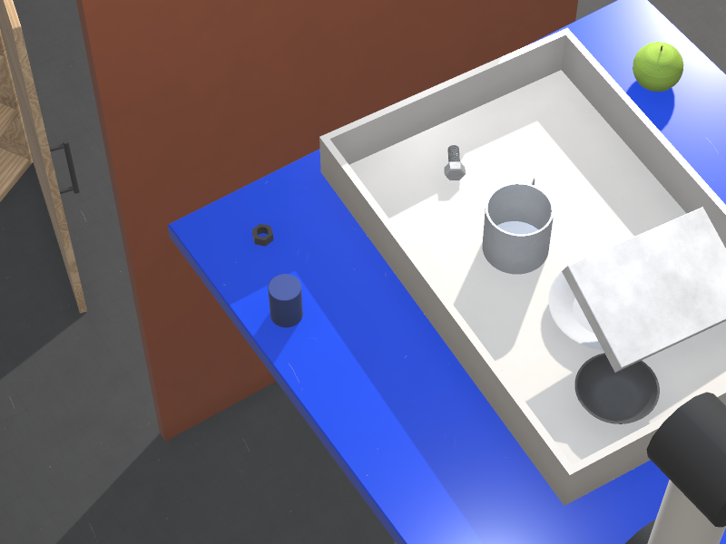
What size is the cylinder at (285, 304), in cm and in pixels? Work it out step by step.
Real size ≈ 7.0 cm
Endpoints: (283, 274), (287, 326)
Apparent size = √((287 - 283)² + (326 - 274)²) = 52 px
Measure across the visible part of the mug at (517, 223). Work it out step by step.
Real size ≈ 11.9 cm
Endpoints: (514, 273), (521, 182)
Apparent size = √((521 - 514)² + (273 - 182)²) = 91 px
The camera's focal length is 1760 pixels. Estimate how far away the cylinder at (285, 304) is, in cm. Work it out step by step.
Distance from the camera = focal length × real size / apparent size = 1760 × 7.0 / 52 = 236.9 cm
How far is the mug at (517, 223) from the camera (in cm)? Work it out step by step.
Distance from the camera = focal length × real size / apparent size = 1760 × 11.9 / 91 = 230.2 cm
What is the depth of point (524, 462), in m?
2.148
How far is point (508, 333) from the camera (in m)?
2.257
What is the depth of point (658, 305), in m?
2.205
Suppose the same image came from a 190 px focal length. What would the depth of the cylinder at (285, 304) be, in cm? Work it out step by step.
Distance from the camera = focal length × real size / apparent size = 190 × 7.0 / 52 = 25.6 cm
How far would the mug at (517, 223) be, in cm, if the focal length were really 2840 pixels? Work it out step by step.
Distance from the camera = focal length × real size / apparent size = 2840 × 11.9 / 91 = 371.4 cm
